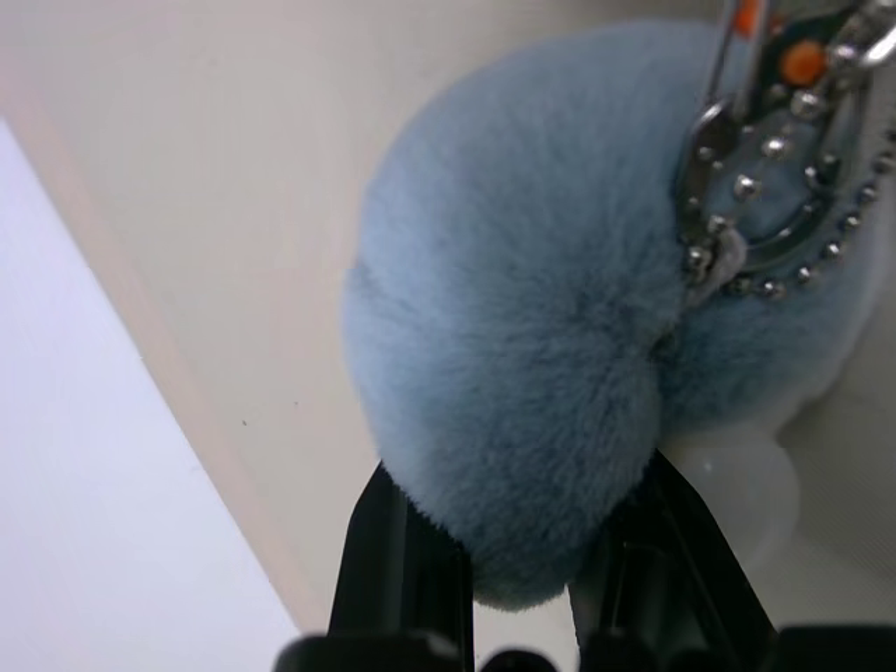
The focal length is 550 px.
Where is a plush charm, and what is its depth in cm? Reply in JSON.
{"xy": [623, 255], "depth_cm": 6.0}
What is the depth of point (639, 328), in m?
0.061
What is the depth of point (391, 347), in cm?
6.1
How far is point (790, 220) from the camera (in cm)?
6.4
